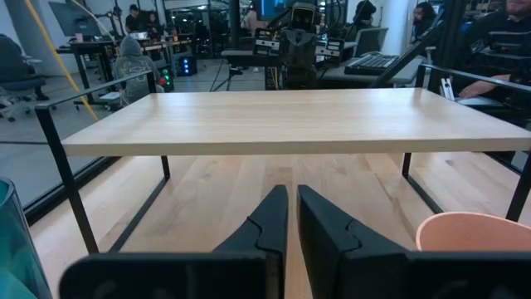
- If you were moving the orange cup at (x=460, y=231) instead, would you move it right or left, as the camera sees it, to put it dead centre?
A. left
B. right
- A. left
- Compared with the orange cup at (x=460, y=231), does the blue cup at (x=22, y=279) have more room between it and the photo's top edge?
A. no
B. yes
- B. yes
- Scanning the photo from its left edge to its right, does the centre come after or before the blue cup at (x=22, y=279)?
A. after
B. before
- A. after
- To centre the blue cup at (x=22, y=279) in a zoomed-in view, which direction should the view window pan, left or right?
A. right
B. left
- B. left
